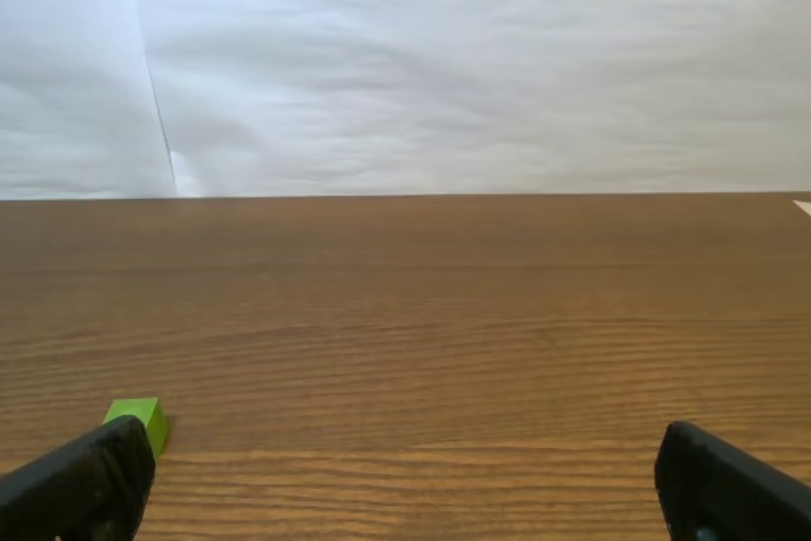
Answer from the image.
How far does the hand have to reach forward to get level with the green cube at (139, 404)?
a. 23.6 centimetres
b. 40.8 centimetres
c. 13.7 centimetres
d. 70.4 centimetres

c

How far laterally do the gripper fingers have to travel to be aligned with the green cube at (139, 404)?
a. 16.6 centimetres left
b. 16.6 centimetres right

a

